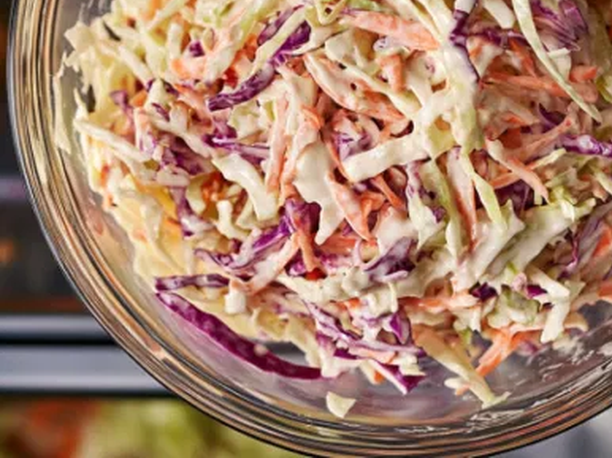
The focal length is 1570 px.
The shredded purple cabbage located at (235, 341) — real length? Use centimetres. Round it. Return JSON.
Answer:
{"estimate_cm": 5}
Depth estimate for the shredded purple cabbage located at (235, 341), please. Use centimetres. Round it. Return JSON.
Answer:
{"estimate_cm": 48}
